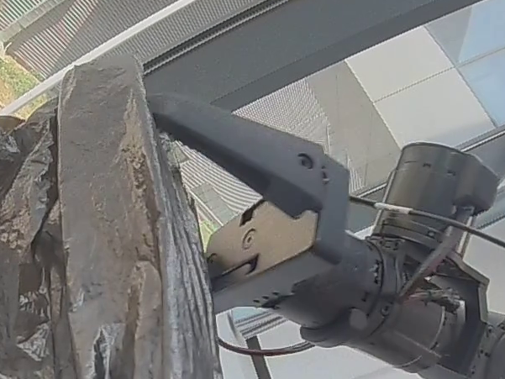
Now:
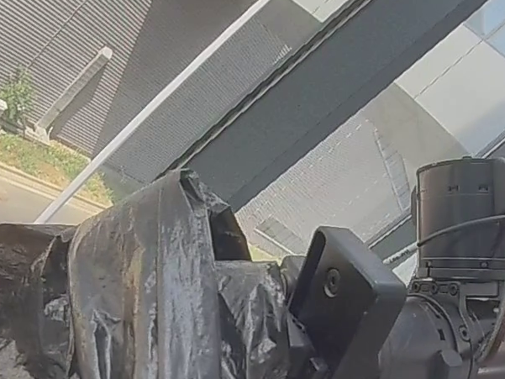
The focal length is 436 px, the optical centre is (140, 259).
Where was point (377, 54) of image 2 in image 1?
[355, 51]
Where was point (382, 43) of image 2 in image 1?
[362, 42]
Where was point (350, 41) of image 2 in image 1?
[332, 33]
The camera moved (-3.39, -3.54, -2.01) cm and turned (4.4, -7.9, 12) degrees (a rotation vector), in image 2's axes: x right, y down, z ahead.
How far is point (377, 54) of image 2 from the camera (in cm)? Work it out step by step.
Match in image 1: (355, 51)
Lens distortion: too large to triangulate
Depth ≈ 74.6 cm
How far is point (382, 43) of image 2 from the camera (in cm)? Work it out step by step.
Match in image 1: (362, 42)
Lens distortion: too large to triangulate
Depth ≈ 74.1 cm
